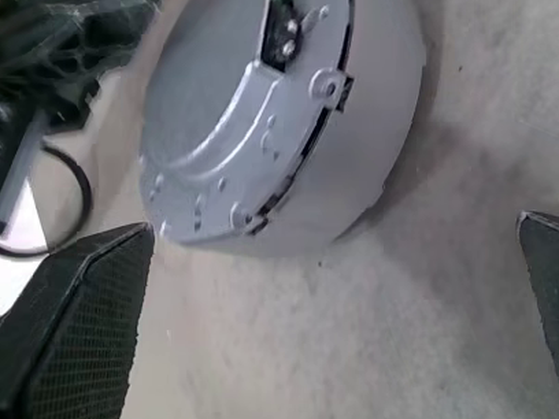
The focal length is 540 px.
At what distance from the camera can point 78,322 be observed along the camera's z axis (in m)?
0.07

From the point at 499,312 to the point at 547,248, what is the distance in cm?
2.2

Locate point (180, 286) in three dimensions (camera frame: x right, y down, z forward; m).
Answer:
(-0.036, 0.028, 0.198)

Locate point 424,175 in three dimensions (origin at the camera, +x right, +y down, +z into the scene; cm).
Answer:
(3.2, -0.8, 12.0)

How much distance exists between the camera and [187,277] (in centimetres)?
19.6

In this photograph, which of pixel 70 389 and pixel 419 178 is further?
pixel 419 178

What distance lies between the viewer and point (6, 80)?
0.16m

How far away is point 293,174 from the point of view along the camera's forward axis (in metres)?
0.11

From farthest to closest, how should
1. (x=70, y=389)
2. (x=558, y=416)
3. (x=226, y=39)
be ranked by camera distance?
(x=226, y=39) → (x=558, y=416) → (x=70, y=389)

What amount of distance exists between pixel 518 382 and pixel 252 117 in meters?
0.07

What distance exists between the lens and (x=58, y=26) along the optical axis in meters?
0.14

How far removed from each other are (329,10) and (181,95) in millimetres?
52

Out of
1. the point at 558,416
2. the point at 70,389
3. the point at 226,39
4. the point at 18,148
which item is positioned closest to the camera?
the point at 70,389

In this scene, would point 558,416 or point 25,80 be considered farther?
point 25,80

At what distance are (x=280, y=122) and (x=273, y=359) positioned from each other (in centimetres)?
7.4

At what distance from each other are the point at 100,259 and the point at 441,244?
7.0 centimetres

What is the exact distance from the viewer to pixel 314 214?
0.385 feet

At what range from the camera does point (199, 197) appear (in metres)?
0.13

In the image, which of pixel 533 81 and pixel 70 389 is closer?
pixel 70 389

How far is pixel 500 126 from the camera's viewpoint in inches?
4.24

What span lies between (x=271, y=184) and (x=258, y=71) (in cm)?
2.3

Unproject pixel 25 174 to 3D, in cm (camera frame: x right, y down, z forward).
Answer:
(-8.3, -1.2, 17.8)

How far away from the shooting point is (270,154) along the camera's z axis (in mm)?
109
